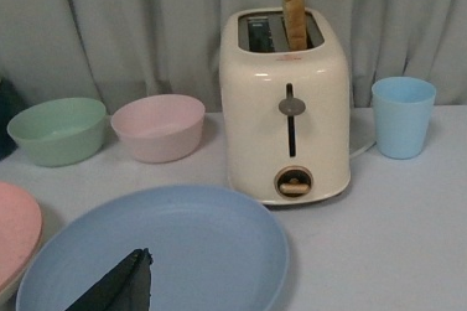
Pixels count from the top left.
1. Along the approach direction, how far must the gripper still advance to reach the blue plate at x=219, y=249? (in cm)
28.6 centimeters.
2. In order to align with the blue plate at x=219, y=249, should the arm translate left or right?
Left.
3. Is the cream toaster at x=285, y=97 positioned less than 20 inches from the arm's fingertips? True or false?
True.
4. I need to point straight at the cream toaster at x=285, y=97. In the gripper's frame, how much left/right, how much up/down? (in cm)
Left: 1.6 centimeters, down: 12.7 centimeters.
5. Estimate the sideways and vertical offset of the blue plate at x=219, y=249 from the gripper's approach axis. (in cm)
Left: 8.0 centimeters, down: 26.1 centimeters.
